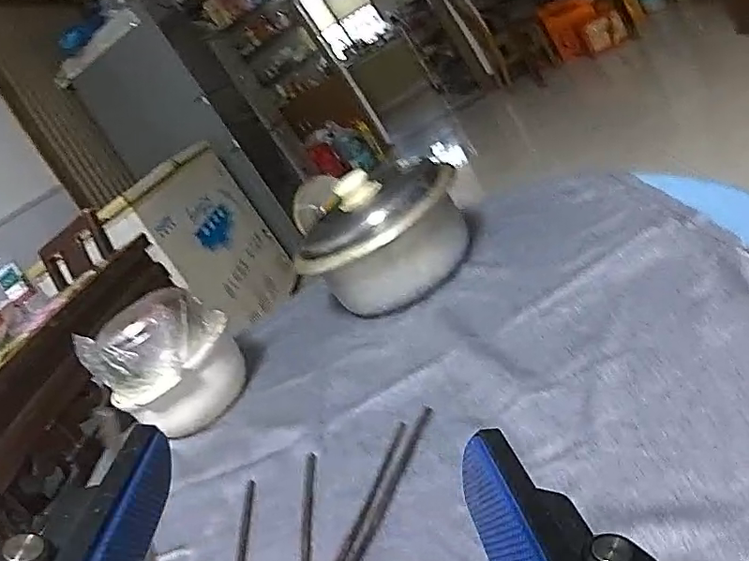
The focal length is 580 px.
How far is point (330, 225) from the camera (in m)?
0.654
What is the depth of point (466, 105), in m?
4.338
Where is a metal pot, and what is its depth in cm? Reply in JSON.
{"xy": [392, 237], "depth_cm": 57.8}
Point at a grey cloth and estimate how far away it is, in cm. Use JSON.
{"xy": [725, 406], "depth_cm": 26.3}
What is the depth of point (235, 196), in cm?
274.2
